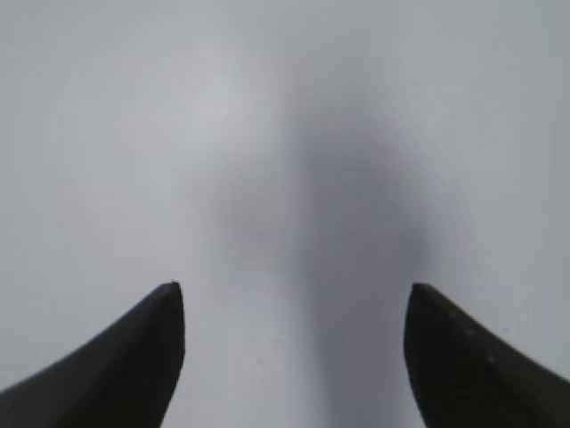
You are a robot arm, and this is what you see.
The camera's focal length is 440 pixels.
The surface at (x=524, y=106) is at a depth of 27.5 cm.
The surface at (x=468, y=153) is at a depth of 27.8 cm.
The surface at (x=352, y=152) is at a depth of 27.2 cm.
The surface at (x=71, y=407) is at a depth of 6.5 cm.
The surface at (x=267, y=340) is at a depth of 28.5 cm.
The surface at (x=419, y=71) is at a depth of 26.7 cm.
